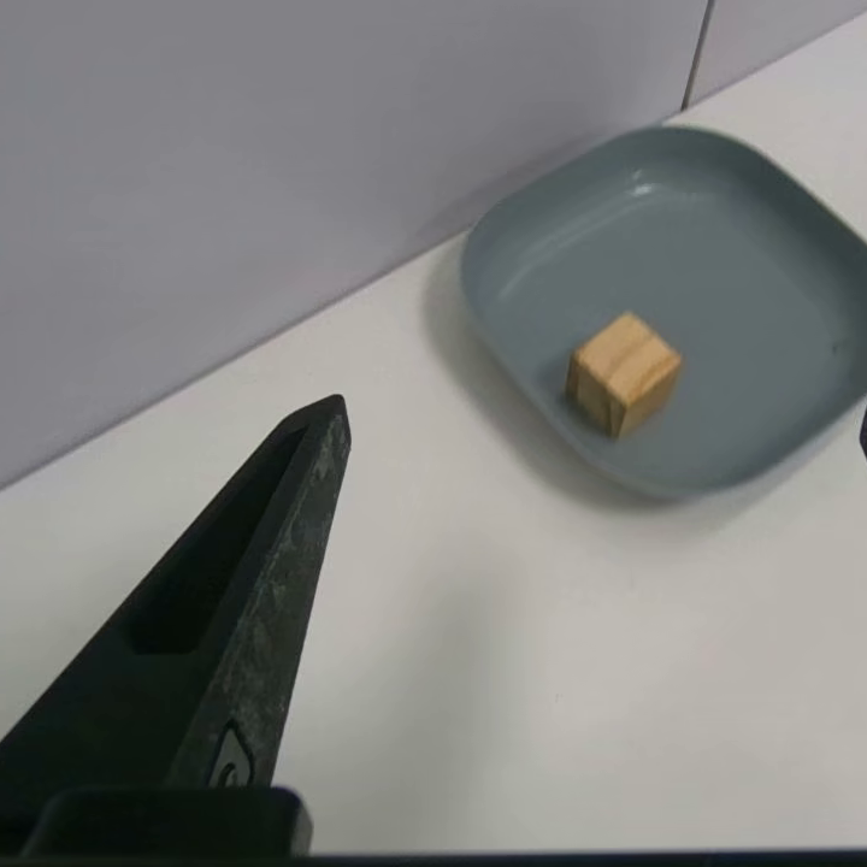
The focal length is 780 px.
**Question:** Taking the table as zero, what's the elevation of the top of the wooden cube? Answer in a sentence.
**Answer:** Its top is 3.2 centimetres up.

